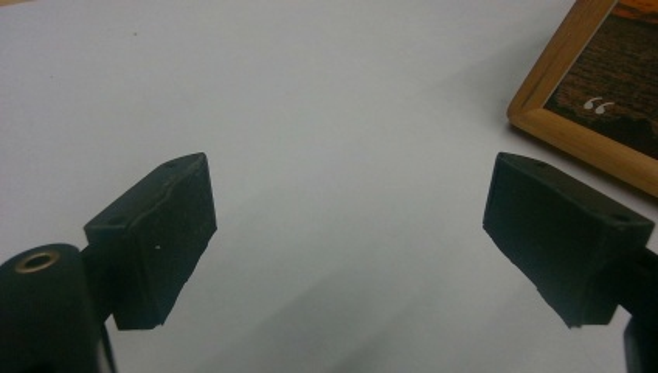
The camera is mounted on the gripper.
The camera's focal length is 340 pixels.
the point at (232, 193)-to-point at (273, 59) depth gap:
7.6cm
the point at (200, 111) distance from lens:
19.6cm
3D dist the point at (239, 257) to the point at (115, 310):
7.1cm
